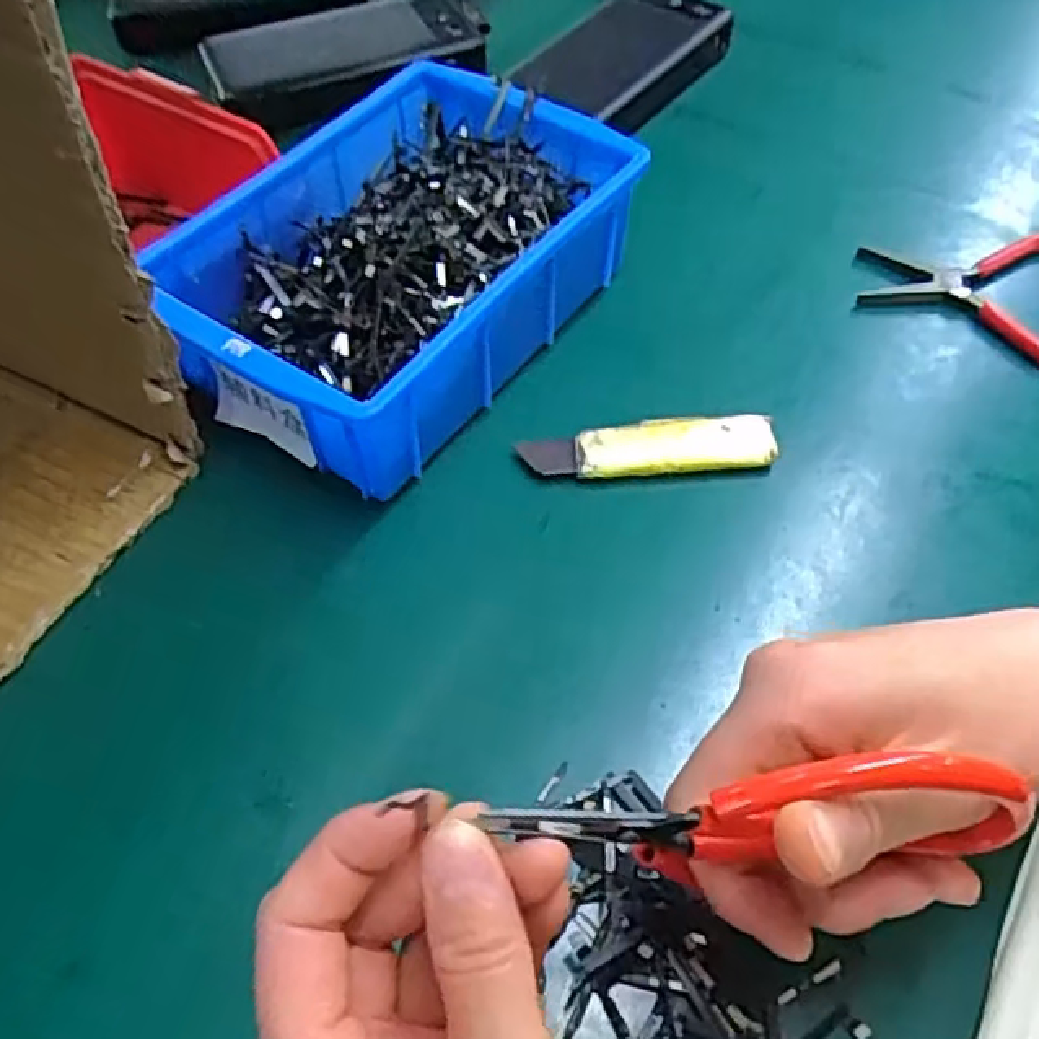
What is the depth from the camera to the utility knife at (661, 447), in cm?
39.7
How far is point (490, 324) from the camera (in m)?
0.387
